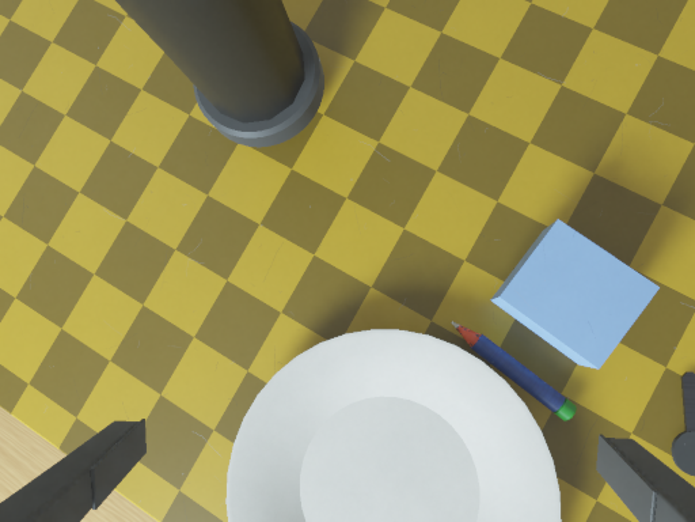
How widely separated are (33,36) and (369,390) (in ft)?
1.23

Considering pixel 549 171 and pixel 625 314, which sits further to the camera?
pixel 549 171

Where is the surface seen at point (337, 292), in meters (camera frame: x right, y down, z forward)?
(-0.007, 0.021, 0.327)

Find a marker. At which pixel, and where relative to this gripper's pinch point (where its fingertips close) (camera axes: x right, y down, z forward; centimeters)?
[517, 373], offset (9.8, 3.1, 19.7)

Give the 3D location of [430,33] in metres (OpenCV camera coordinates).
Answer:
(0.058, -0.158, 0.343)

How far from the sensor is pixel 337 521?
0.30 m

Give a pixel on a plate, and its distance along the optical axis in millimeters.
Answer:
(390, 439), 306 millimeters

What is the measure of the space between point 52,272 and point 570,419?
36.5cm

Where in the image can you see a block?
(574,295)

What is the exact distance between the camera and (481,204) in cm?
32.2

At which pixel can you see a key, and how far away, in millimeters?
(686, 438), 285 millimeters

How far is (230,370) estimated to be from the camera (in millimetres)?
330

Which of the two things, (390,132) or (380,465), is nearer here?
(380,465)

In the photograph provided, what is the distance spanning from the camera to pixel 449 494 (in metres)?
0.30

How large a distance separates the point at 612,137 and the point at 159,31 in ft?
0.90

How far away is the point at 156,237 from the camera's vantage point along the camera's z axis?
1.147 feet

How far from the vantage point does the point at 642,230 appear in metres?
0.31

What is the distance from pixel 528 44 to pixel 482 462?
0.896 feet

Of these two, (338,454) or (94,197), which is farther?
(94,197)

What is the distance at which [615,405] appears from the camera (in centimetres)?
29.5

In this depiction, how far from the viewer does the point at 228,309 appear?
335 millimetres
